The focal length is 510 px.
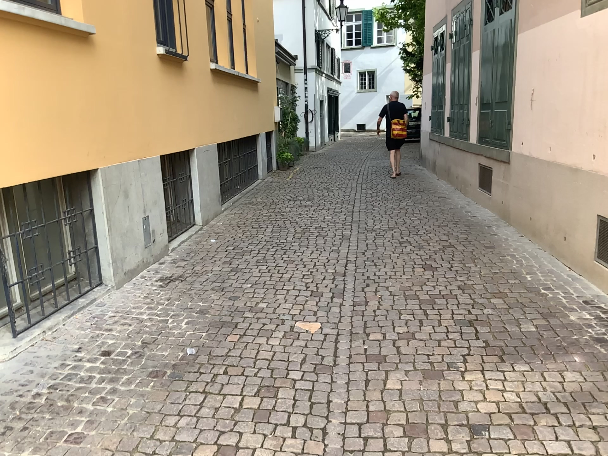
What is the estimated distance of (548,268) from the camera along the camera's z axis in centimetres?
443

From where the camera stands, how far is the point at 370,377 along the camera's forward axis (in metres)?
2.89

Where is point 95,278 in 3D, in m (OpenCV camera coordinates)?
(-1.72, 0.42, 4.26)

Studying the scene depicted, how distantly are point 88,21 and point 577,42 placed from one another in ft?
12.6

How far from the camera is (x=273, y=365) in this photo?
9.99 ft

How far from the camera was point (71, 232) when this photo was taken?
3.95 metres

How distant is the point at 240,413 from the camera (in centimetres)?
257

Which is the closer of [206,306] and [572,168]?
[206,306]

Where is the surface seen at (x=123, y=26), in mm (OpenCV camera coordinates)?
(-1519, -1750, 4379)

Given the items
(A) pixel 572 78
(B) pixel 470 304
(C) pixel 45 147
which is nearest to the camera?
(C) pixel 45 147

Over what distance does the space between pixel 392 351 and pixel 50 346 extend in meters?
2.20

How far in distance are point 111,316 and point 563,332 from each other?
3132mm

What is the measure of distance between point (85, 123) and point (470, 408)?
10.8 feet

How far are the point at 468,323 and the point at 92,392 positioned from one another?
242cm

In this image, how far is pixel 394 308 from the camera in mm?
3826

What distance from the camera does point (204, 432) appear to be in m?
2.42

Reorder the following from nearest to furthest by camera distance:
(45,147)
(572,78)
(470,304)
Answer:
(45,147) → (470,304) → (572,78)

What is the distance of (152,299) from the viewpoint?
13.4 ft

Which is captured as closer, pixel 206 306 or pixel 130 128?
pixel 206 306

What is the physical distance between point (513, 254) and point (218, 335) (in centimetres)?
303

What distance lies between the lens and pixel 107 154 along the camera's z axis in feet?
13.7

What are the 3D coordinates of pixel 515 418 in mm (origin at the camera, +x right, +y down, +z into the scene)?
(1038, 910, 2424)
